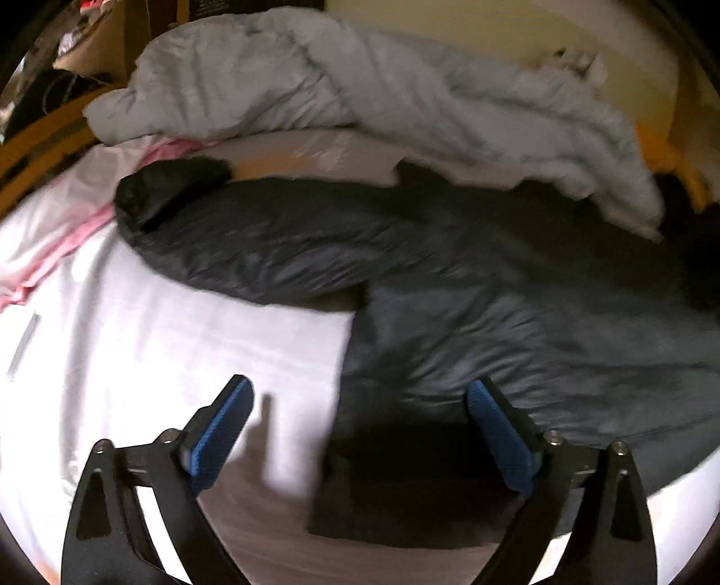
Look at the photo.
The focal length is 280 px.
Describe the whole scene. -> A black, slightly shiny garment with a sleeve stretched out to the left lies on a bed with a white sheet. A bunched-up grey comforter sits behind it, and some pink and white fabric is at the left. Two dark gripper fingers with blue pads reach in from the bottom of the view.
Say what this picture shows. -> A black jacket lies spread out on a white sheet on a bed, with a two-fingered gripper in the foreground.
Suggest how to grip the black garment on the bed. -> Pinch a fold or edge of the fabric gently.
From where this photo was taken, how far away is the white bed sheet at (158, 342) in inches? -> 5.9in
